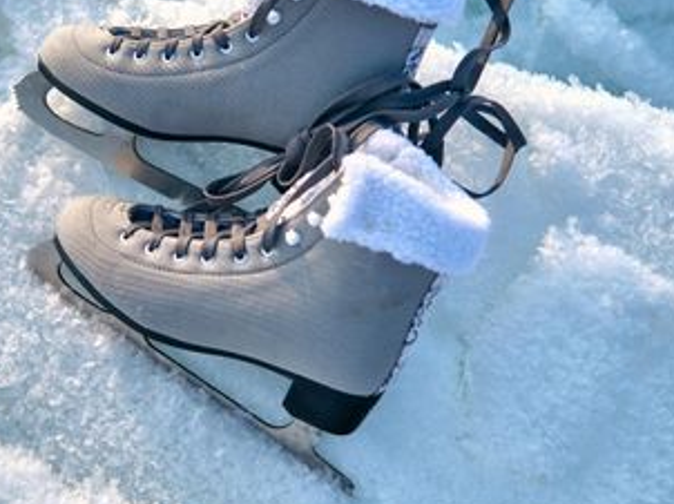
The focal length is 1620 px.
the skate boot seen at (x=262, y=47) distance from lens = 1.132 metres
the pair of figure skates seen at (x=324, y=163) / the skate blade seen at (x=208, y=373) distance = 0.182 metres
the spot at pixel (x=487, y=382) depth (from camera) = 1.152 metres
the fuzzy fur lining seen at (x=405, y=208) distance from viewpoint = 1.035 metres
